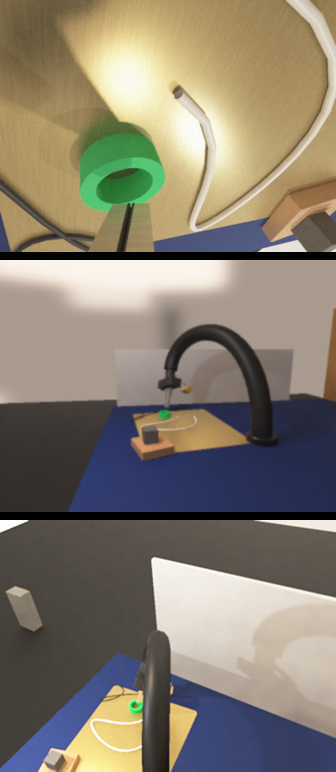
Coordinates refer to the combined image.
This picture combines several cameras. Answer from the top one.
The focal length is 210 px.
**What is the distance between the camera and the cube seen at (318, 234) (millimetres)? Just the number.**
261

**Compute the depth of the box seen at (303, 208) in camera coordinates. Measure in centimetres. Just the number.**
25.1

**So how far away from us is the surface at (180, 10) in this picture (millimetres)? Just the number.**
86

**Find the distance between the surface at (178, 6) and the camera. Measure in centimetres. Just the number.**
8.5

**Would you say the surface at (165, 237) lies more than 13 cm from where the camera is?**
Yes

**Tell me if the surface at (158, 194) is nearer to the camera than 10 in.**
Yes

